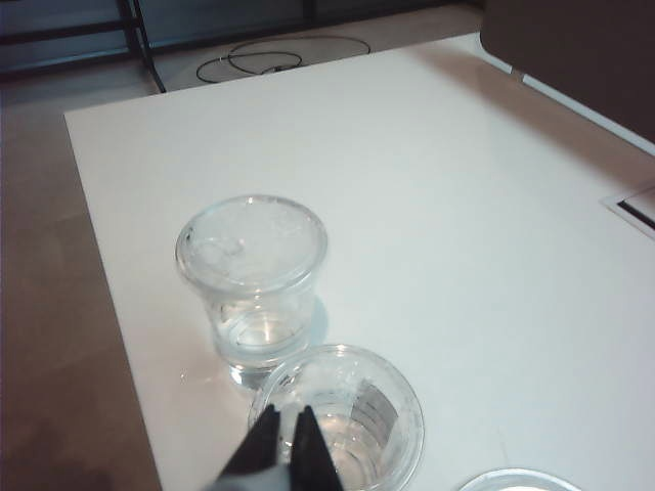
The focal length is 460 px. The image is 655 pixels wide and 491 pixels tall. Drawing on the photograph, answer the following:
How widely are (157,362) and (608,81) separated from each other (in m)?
0.686

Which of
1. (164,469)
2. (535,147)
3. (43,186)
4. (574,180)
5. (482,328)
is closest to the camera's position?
(164,469)

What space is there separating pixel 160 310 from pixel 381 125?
423 mm

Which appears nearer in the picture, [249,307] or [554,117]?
[249,307]

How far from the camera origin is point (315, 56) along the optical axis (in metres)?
2.663

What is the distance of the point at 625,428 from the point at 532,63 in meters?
0.604

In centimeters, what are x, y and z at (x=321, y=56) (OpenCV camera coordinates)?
(-6.6, -107.0, 266.4)

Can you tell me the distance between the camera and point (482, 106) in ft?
2.439

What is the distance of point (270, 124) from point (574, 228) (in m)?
0.432

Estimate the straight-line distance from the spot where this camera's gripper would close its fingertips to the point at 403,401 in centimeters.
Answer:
17.6

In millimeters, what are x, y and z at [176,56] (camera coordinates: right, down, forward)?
(-888, -1061, 2649)

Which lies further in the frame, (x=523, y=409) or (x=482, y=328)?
(x=482, y=328)

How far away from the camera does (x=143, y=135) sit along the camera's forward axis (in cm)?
66.1

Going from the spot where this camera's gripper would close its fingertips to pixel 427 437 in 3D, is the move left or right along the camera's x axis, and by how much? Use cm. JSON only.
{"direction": "right", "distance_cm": 8.0}

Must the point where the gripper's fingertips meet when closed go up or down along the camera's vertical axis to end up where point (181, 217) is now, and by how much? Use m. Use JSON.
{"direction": "up", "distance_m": 0.068}

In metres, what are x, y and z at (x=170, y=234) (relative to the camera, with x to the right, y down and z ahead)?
(-0.179, -0.010, 0.512)

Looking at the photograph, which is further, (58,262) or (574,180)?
(58,262)

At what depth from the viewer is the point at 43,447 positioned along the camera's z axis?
3.601 ft

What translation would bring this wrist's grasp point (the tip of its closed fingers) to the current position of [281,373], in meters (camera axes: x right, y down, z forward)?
(-0.021, 0.038, 0.176)

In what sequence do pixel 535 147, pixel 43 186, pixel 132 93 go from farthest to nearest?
pixel 132 93 > pixel 43 186 > pixel 535 147

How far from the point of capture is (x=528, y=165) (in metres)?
0.626

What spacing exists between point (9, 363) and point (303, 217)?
4.341 feet

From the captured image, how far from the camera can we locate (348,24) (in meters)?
3.022

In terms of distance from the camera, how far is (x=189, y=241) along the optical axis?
296 mm

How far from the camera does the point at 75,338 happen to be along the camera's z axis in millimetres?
1326

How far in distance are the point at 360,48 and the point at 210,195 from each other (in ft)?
8.092

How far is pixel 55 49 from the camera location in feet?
8.247
